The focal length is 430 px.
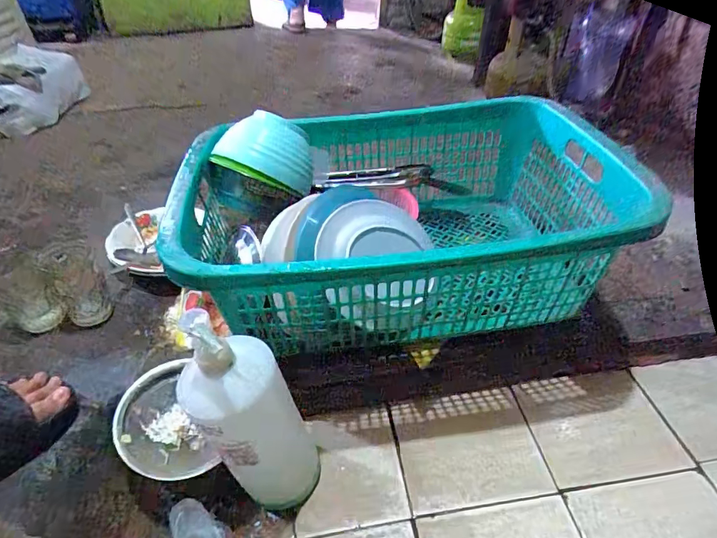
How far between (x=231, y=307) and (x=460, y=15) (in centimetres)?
153.7

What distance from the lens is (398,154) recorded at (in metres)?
0.82

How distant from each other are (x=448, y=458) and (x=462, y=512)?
0.241ft

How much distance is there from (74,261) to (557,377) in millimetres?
781

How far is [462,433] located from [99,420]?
1.682 feet

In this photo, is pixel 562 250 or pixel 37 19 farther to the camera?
pixel 37 19

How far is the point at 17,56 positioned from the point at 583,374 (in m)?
1.75

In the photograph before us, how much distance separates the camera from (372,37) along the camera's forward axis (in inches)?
74.88

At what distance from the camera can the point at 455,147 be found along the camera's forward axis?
0.81 meters

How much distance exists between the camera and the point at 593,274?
55.1cm

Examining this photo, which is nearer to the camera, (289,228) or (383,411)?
(289,228)

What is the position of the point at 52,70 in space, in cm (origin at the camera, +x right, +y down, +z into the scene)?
(-94.2, -61.3, 131.3)

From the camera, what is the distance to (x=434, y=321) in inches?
22.66

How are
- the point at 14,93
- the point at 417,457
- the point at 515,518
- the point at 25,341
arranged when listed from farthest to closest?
the point at 14,93
the point at 25,341
the point at 417,457
the point at 515,518

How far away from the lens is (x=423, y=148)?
811mm

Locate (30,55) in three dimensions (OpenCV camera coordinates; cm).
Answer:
(-101.2, -66.0, 131.6)

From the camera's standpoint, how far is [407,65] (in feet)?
7.56

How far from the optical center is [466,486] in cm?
57.9

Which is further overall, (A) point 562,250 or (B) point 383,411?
(B) point 383,411

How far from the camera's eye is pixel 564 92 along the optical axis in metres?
1.50

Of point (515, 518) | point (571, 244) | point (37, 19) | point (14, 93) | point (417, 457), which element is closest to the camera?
point (571, 244)

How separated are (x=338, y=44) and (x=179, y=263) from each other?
1.71m

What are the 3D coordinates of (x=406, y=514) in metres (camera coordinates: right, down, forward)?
(0.063, 0.321, 0.556)
